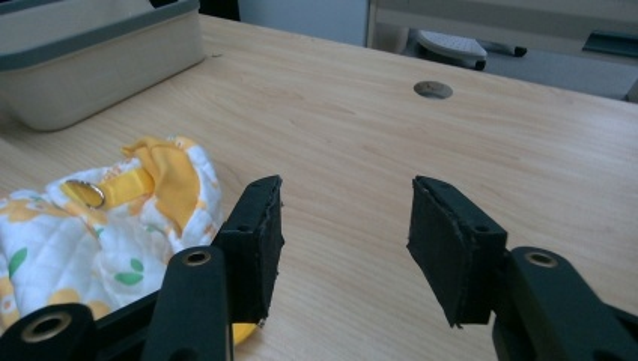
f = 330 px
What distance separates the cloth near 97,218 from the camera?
17.0 centimetres
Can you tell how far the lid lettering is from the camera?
No lid lettering in view, so I can't say.
